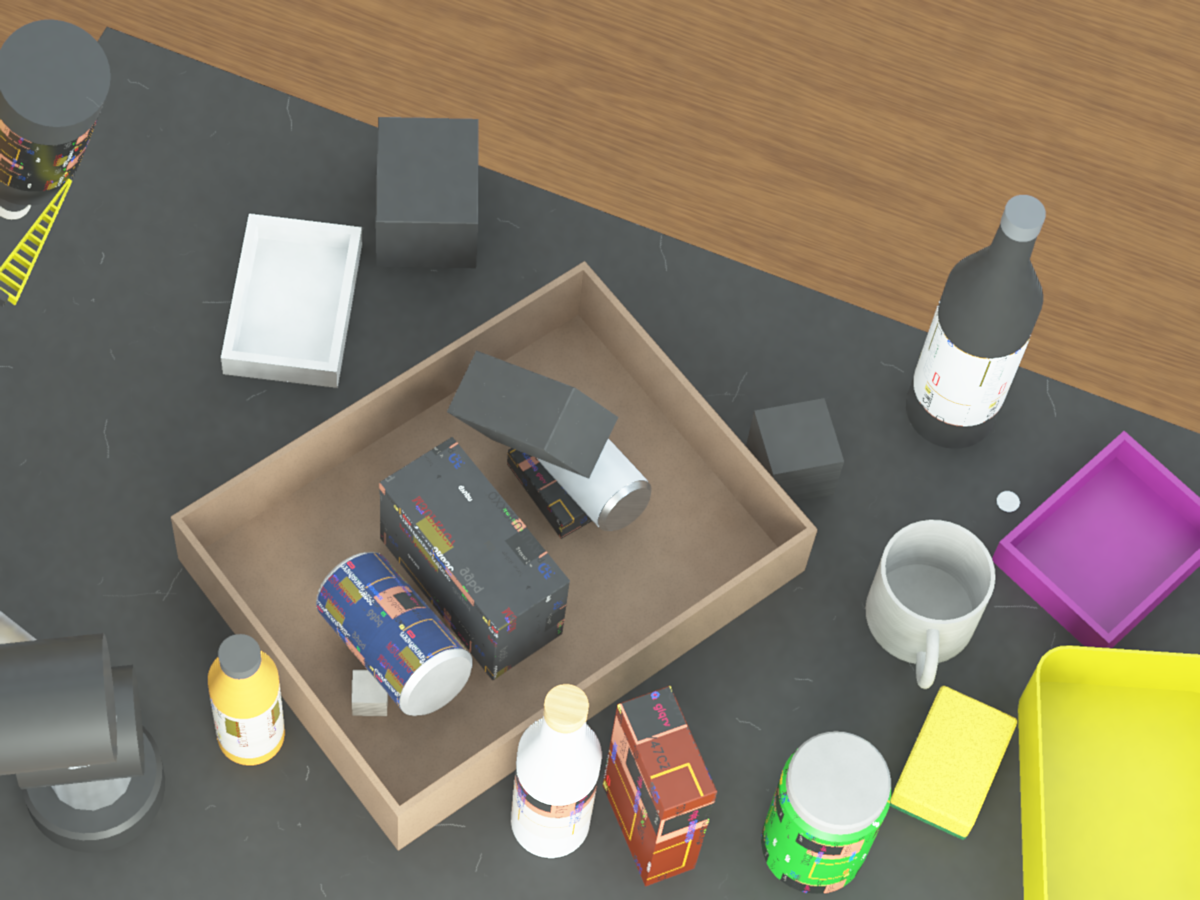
Q: what depth is the mug at <929, 594> at
Round it.
A: I'd say 7 ft.
Q: How far into the scene is the block at <533, 414>, counting from the camera? Round it.
A: It's about 7 ft away.
Q: 5 ft — is point <229, 425> closer than that to the camera?
A: No
Q: Checking: how far is point <1092, 129> from my camera right now? Round it.
A: 11 ft or so.
Q: farther from camera: point <626, 738> or point <1137, 147>?
A: I think point <1137, 147>.
